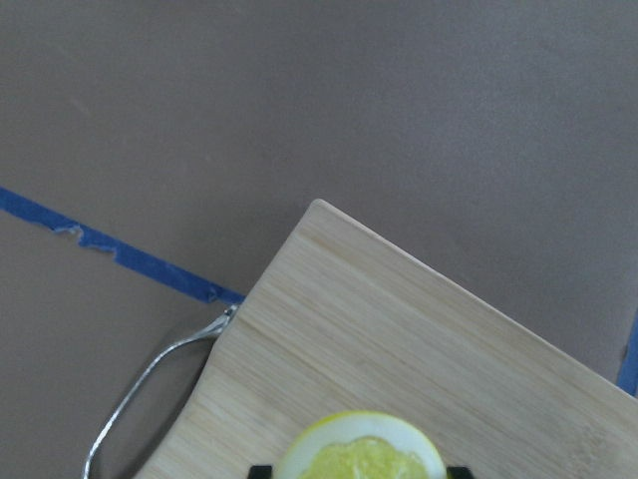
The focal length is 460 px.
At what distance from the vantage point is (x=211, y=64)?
0.243m

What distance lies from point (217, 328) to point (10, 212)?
0.116m

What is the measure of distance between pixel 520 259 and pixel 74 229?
0.218 metres

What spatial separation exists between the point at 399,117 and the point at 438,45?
4.9 centimetres

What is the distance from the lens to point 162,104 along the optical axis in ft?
0.779

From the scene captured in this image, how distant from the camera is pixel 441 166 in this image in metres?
0.236

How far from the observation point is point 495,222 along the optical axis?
0.757 feet

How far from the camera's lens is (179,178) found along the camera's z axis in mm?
229

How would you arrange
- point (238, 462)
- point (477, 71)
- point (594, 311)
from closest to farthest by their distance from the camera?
point (238, 462) → point (594, 311) → point (477, 71)

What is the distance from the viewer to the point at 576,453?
0.196 metres

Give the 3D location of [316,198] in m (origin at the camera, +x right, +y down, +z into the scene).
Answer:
(-0.002, -0.020, 0.230)

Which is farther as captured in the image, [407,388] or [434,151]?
[434,151]

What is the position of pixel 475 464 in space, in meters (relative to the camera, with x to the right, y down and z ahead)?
(0.065, 0.095, 0.194)

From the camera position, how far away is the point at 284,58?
246 mm

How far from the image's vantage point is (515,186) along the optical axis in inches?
9.26

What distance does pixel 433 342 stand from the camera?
0.203 m

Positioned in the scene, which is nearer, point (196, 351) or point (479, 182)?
point (196, 351)

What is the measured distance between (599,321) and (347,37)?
0.193m

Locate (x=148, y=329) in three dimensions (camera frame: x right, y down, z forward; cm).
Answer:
(-8.0, 4.2, 21.3)

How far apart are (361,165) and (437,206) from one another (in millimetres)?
43

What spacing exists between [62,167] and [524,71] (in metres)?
0.246

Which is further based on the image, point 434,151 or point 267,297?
point 434,151

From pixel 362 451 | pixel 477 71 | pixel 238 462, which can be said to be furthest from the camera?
pixel 477 71
